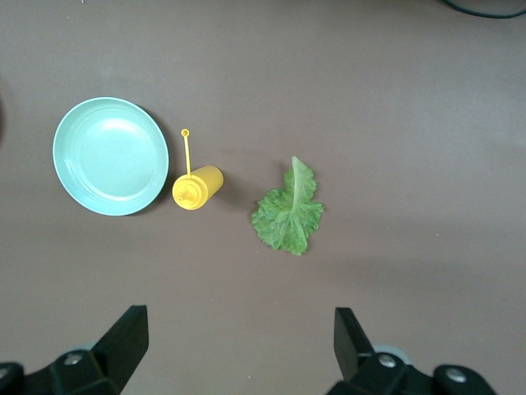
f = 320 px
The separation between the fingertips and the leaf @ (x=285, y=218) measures 39 cm.
